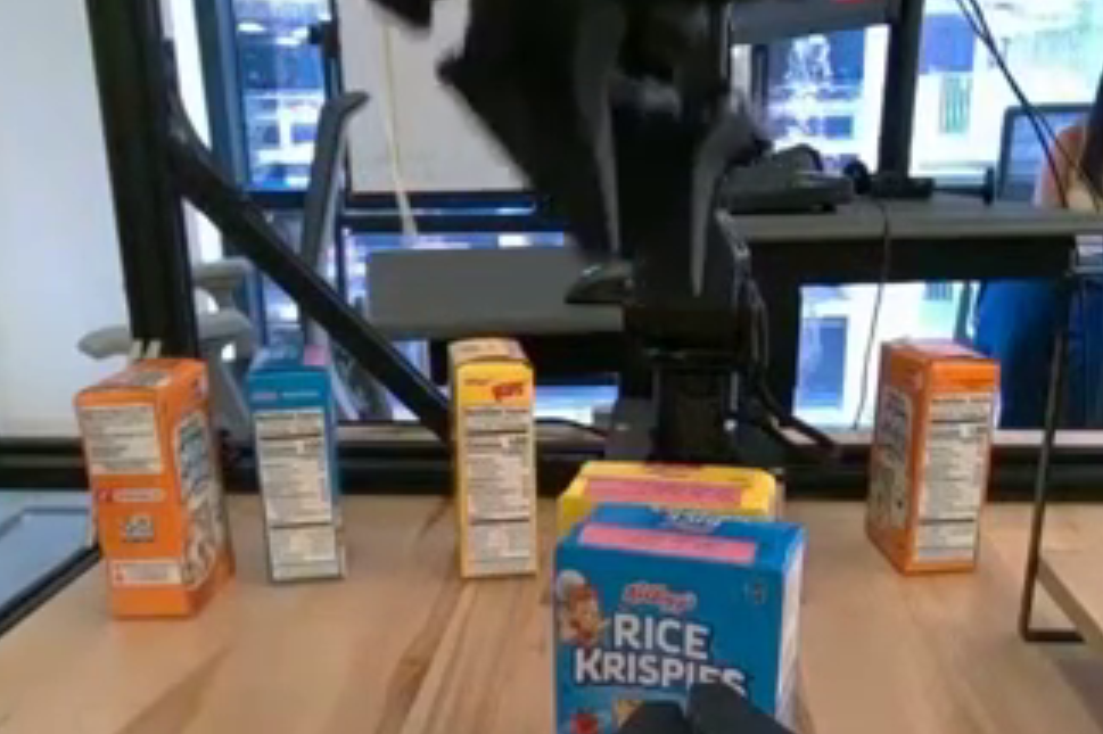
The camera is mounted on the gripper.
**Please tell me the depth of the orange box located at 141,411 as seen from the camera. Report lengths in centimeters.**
Somewhere near 54.5 cm.

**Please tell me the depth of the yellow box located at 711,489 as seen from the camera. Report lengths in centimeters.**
Somewhere near 39.2 cm.

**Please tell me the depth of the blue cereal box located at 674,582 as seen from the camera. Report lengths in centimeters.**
Somewhere near 33.9 cm.

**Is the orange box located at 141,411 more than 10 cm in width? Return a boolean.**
False

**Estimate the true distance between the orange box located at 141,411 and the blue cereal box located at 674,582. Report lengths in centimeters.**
Around 33.0 cm.

